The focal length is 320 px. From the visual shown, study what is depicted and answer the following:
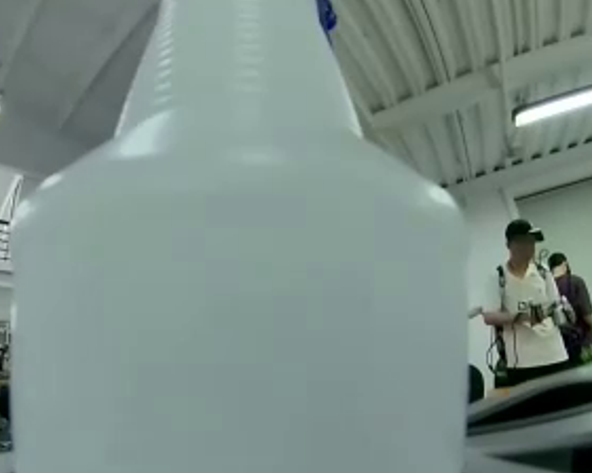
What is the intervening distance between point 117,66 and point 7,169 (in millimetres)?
2881

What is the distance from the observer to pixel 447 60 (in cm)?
210.7

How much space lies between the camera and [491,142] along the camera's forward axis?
10.260ft

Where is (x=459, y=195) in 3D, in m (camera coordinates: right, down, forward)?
(2.031, -0.547, 3.910)

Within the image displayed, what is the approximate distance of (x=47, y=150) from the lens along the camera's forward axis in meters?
5.051

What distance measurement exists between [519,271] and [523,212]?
2391 mm

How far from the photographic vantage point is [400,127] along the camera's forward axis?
2.553 meters

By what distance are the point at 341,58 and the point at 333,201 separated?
7.569 ft

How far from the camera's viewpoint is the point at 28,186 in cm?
498.0

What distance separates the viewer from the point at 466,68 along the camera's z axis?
2209 millimetres

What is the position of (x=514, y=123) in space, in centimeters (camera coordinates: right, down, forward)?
(170.0, -91.2, 230.9)

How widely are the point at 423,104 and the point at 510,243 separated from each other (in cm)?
124.8

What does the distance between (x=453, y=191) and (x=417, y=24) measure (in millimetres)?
2549

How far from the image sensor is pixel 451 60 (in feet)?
6.910

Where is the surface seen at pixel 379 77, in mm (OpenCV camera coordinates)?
(602, -1127, 2214)

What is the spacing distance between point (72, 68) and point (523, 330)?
20.543ft

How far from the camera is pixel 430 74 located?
2.243 meters

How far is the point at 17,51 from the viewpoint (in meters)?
3.454
